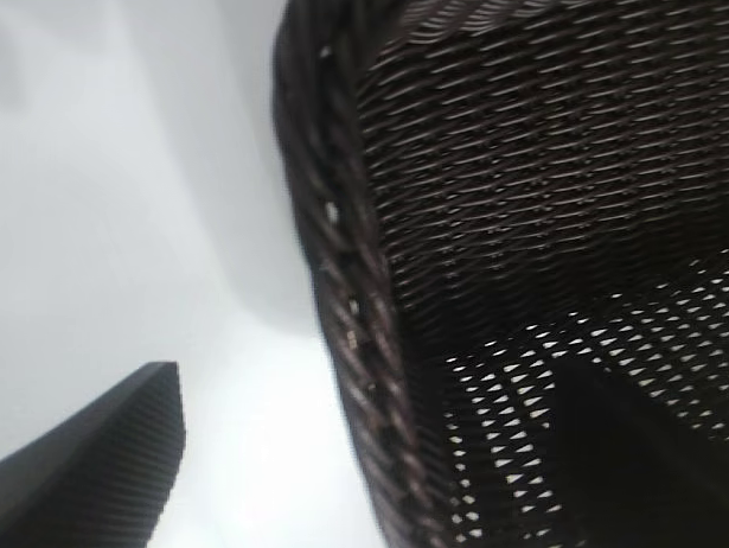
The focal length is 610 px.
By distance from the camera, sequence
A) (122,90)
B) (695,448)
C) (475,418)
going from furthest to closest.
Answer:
(475,418)
(122,90)
(695,448)

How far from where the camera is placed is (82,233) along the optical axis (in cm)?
21.6

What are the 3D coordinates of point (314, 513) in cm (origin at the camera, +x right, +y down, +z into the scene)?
(-2.2, 10.6, 27.7)

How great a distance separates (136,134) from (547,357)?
0.638ft

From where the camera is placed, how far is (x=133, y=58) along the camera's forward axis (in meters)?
0.206

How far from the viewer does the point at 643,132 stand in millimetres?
267

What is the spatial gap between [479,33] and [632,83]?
0.075 m

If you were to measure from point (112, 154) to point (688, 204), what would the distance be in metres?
0.247

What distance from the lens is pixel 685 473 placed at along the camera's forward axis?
3.17 inches

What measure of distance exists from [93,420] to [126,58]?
151mm

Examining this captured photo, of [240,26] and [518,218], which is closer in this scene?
[240,26]

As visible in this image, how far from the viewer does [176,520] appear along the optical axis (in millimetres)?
258

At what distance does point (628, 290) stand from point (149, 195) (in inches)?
8.53

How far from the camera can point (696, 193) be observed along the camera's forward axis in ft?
0.926

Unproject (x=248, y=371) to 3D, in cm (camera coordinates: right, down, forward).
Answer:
(-4.7, 3.9, 24.9)

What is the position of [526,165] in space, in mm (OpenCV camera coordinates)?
(69, -46, 257)

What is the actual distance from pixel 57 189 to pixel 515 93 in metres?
0.175

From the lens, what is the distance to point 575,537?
0.731 ft

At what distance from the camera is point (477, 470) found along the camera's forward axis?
23.9cm

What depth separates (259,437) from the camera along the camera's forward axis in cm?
25.8

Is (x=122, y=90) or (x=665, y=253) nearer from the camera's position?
(x=122, y=90)

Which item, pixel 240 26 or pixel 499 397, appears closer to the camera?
pixel 240 26

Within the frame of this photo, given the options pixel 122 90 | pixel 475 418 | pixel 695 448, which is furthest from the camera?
pixel 475 418
